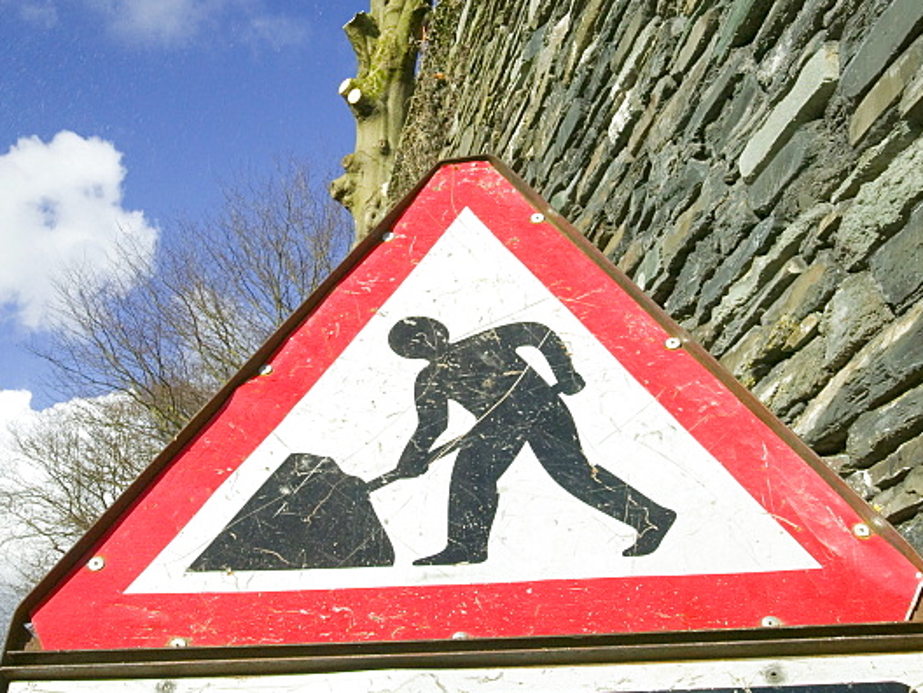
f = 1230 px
Looking at this photo, what's the depth of the triangular warning sign at (x=474, y=469)?
100.4 cm
